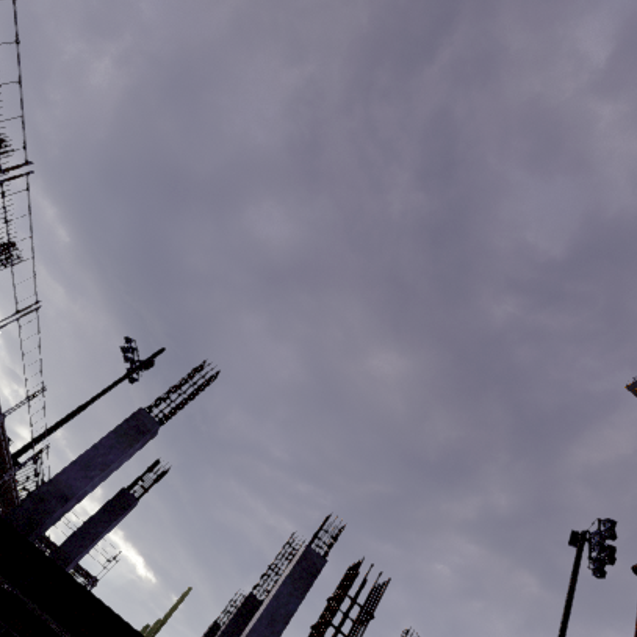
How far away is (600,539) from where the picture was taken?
61.3ft

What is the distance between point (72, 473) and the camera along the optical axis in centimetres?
1035

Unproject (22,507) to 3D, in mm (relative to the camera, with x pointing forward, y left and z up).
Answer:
(9650, 5597, -3680)

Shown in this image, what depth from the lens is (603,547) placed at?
18.9m

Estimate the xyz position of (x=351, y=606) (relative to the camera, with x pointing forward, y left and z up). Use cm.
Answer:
(622, -45, -383)

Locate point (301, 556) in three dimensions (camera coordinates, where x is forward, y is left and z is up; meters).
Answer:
(10.83, 0.36, -5.42)

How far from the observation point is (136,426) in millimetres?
11469

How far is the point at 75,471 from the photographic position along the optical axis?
1040cm

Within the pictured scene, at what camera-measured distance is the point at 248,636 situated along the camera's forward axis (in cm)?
945

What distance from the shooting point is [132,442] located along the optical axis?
11.2 meters

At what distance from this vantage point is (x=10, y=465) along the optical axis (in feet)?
57.0

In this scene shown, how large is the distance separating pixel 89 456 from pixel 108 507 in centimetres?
507

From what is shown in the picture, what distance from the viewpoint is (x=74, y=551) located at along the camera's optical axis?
13730 mm
